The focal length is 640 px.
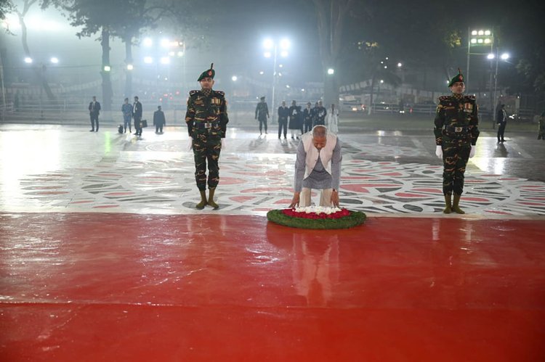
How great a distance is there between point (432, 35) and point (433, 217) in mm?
40880

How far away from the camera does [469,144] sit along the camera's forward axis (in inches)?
336

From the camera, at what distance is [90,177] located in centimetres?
1262

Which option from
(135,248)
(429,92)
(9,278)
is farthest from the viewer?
(429,92)

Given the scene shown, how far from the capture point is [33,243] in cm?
655

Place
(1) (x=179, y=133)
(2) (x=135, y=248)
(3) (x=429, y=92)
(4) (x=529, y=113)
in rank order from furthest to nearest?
1. (3) (x=429, y=92)
2. (4) (x=529, y=113)
3. (1) (x=179, y=133)
4. (2) (x=135, y=248)

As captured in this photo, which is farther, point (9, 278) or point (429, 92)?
point (429, 92)

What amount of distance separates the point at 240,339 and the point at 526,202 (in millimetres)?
7561

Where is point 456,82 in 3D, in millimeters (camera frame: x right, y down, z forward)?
(2443, -1311, 8422)

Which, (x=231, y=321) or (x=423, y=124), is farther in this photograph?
(x=423, y=124)

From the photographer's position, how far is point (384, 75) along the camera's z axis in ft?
217

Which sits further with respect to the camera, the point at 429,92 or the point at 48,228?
the point at 429,92

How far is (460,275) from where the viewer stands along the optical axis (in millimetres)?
5492

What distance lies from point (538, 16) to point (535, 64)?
5.39 meters

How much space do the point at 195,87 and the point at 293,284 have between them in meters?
61.2

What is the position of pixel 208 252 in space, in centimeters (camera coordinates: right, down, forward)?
(-62, 70, 618)

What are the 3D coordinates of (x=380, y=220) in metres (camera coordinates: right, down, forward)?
(1.36, 0.50, 8.00)

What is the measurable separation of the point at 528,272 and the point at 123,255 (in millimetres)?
3703

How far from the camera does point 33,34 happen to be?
207ft

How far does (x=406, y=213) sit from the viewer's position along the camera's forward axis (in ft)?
28.3

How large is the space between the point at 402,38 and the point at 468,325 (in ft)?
141

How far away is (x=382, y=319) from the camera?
4.32m

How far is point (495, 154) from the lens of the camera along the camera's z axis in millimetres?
19734
